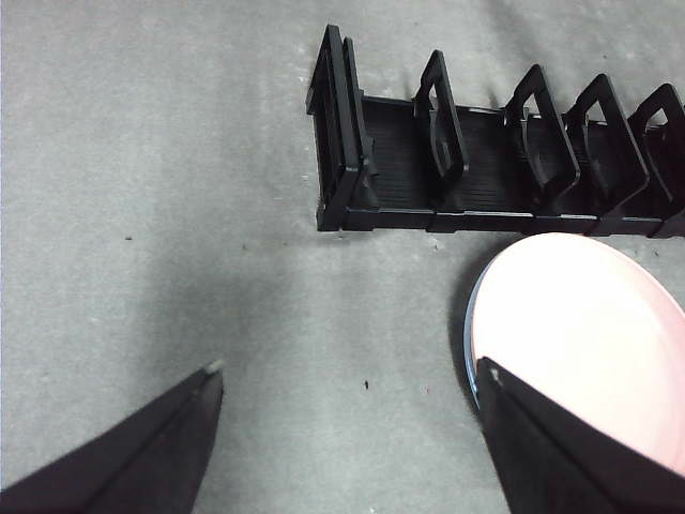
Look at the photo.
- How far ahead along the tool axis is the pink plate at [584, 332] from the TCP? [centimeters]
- Roughly 22.4 cm.
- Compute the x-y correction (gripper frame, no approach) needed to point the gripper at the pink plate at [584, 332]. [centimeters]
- Move the gripper 17.8 cm to the right and 11.3 cm down.
